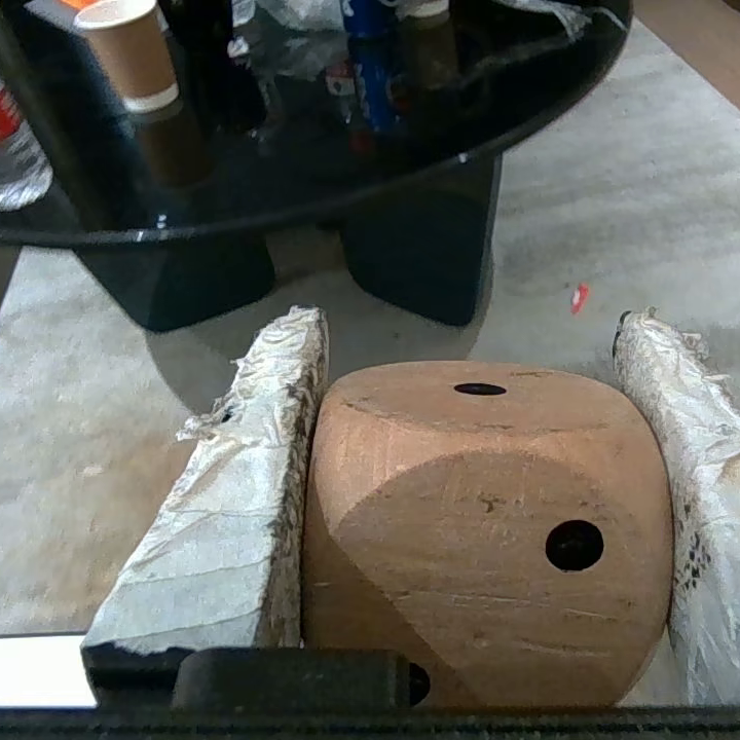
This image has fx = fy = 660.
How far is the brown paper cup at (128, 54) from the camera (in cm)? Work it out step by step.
True span ~ 6.8 cm
Endpoints: (100, 62), (165, 44)
Span in pixels = sqrt((165 - 100)**2 + (62 - 44)**2) = 67 px
Depth = focal length * true span / span in pixels = 660 * 6.8 / 67 = 67.0 cm
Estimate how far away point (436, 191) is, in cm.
85.9
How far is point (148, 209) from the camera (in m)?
0.576
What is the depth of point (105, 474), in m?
0.936
